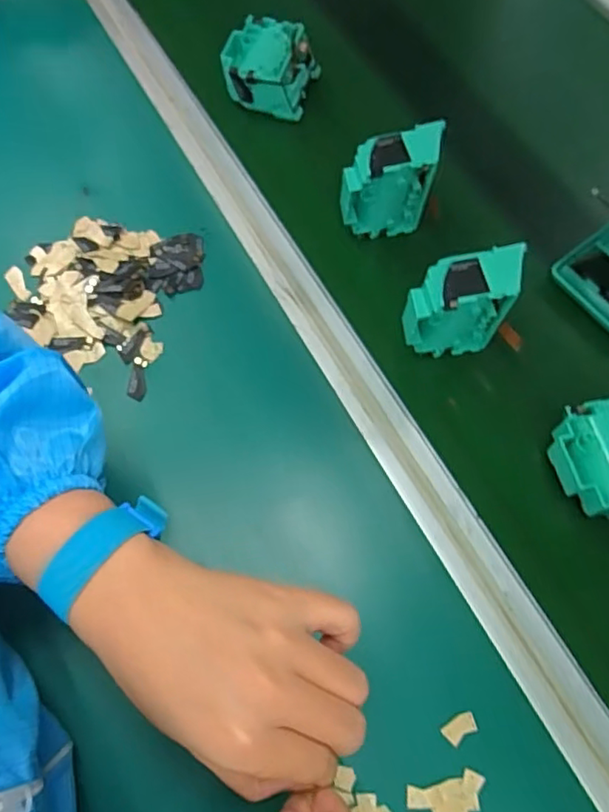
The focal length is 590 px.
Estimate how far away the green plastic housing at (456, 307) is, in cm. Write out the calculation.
Edge pixels: (406, 298), (518, 298)
True size ≈ 8.0 cm
Size in pixels = 518 − 406 = 112 px
Distance from the camera = focal length × true size / size in pixels = 590 × 8.0 / 112 = 42.1 cm
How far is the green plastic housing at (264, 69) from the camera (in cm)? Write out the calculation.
Edge pixels: (270, 17), (270, 117)
True size ≈ 9.3 cm
Size in pixels = 117 − 17 = 100 px
Distance from the camera = focal length × true size / size in pixels = 590 × 9.3 / 100 = 54.9 cm
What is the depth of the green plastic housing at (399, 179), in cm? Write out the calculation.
Edge pixels: (393, 132), (393, 236)
True size ≈ 8.4 cm
Size in pixels = 236 − 132 = 104 px
Distance from the camera = focal length × true size / size in pixels = 590 × 8.4 / 104 = 47.7 cm
